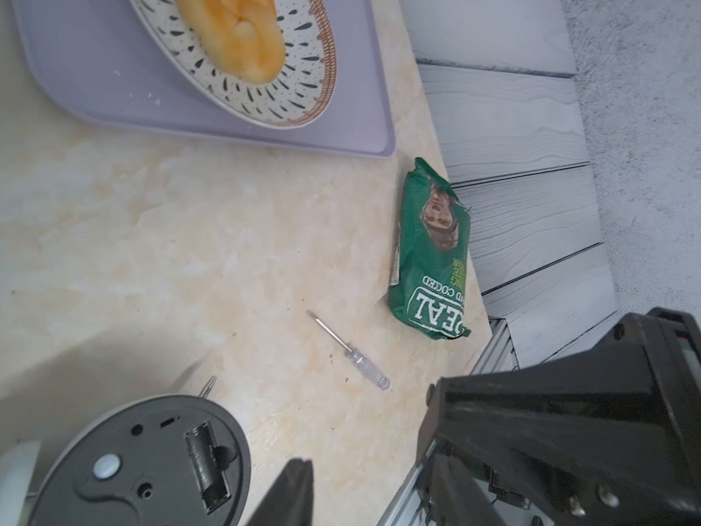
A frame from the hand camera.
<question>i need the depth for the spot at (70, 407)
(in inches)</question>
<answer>Approximately 8.5 inches</answer>
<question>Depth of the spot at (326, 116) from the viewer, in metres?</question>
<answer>Approximately 0.398 metres</answer>
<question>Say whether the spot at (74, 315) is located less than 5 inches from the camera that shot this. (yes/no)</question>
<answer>No</answer>
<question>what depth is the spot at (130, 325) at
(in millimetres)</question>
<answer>Approximately 243 millimetres</answer>
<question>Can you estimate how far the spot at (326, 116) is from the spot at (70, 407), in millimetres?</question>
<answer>Approximately 342 millimetres</answer>
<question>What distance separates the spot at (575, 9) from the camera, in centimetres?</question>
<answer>Approximately 49.3 centimetres</answer>
